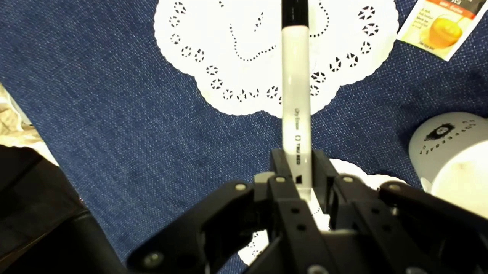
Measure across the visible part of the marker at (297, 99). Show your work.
Real size ≈ 1.6 cm
Endpoints: (282, 100), (310, 99)
Size in pixels = sqrt((310 - 282)^2 + (100 - 99)^2) = 28 px
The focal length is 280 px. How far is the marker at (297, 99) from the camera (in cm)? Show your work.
Depth = focal length * real size / size in pixels = 280 * 1.6 / 28 = 16.0 cm
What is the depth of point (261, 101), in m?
0.307
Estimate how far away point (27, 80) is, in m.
0.348
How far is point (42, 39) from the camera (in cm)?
32.1
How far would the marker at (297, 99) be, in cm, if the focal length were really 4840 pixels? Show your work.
Depth = focal length * real size / size in pixels = 4840 * 1.6 / 28 = 276.6 cm
